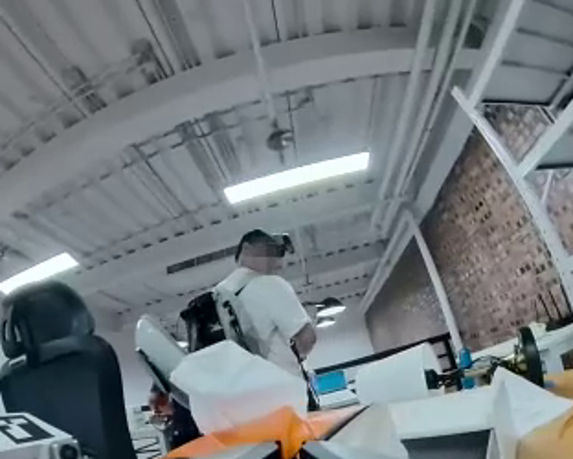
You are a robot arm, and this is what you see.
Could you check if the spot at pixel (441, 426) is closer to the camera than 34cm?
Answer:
Yes
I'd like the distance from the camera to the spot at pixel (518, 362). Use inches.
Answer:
Around 14.2in
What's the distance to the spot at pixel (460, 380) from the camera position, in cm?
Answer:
Around 45.8cm
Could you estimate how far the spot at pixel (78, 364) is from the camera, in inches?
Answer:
Around 17.6in
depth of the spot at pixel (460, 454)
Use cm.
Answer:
Around 17.0cm
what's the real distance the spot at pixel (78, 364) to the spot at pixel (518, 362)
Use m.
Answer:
Around 0.859m
